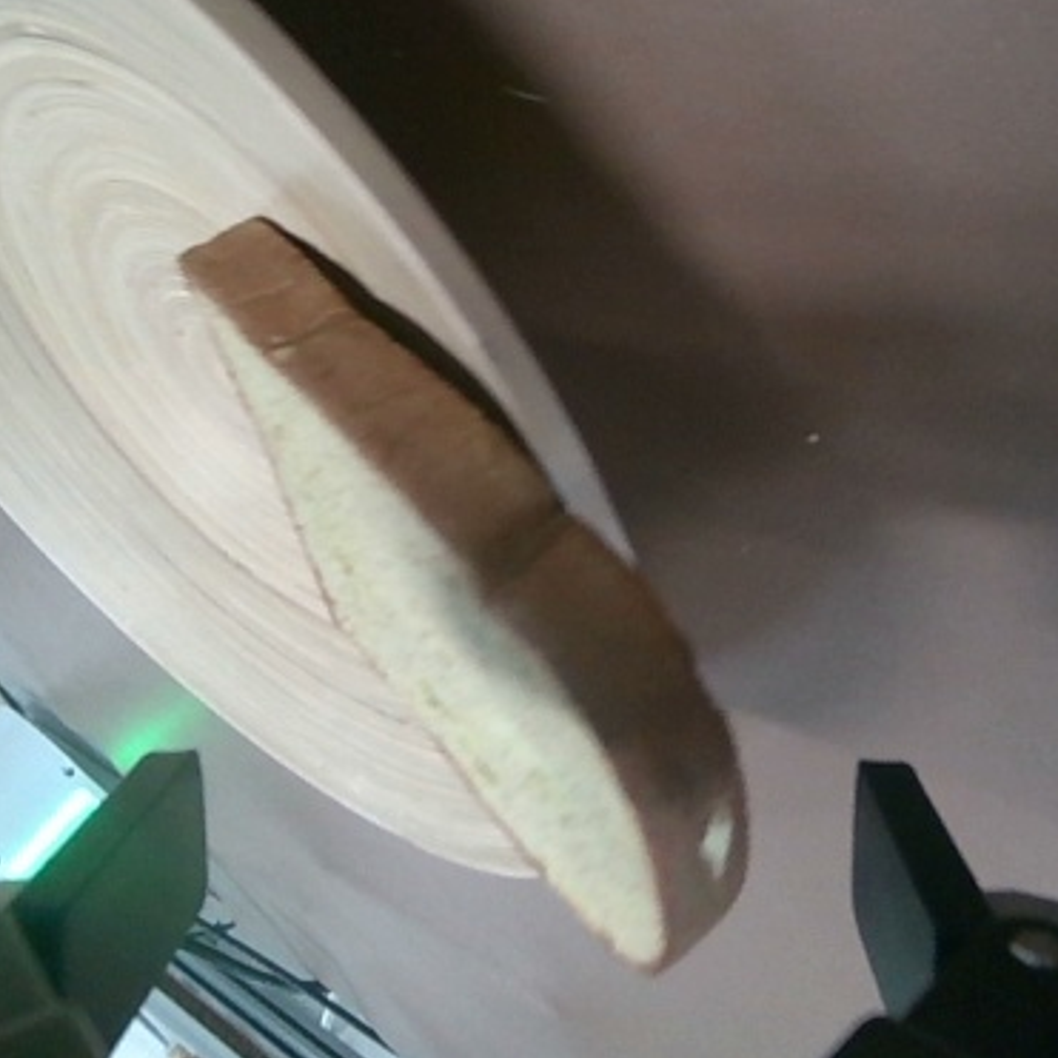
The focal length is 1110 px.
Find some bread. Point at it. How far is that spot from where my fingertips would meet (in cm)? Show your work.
Where the fingertips would meet: at (539, 785), depth ≈ 16.4 cm
Bread: at (537, 657), depth ≈ 15.4 cm
Forward = object depth − fingertip depth = 15.4 − 16.4 = -1.0 cm
Right of the fingertips ≈ 0.0 cm
Down from the fingertips ≈ -2.2 cm
Straight-line distance = √(forward² + right² + down²) = √((-1.0)² + 0.0² + (-2.2)²) = 2.4 cm
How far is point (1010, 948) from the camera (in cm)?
10.4
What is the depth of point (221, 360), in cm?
28.7
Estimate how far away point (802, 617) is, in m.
0.226
